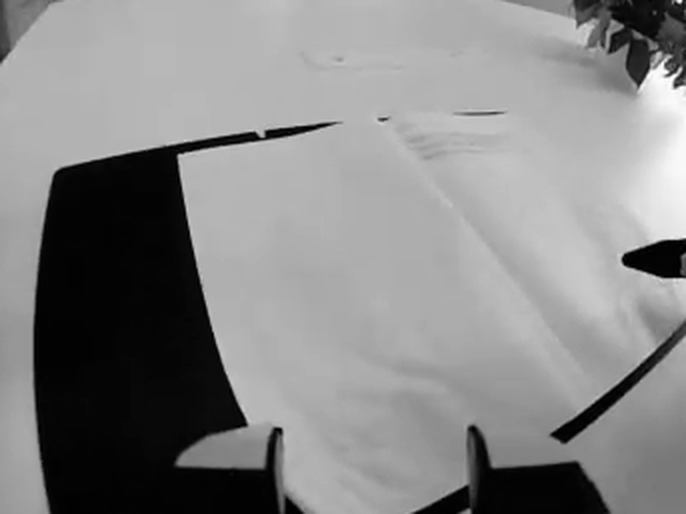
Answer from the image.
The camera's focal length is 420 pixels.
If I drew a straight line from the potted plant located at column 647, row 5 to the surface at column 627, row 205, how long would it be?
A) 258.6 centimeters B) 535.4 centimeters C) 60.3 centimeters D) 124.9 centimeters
C
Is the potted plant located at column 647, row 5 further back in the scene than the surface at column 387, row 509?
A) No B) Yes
B
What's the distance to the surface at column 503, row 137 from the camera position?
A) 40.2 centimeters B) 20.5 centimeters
A
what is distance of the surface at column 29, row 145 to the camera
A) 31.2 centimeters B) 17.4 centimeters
A
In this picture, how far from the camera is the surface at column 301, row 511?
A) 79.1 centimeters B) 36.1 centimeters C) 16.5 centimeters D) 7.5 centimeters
C
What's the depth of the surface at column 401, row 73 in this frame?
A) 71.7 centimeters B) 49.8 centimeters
B
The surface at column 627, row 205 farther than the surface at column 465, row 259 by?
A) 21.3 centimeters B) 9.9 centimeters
B
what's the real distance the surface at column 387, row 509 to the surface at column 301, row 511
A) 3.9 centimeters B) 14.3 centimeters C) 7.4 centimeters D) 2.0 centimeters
A
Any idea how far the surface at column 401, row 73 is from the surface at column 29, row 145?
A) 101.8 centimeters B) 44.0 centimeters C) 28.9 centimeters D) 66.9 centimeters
B
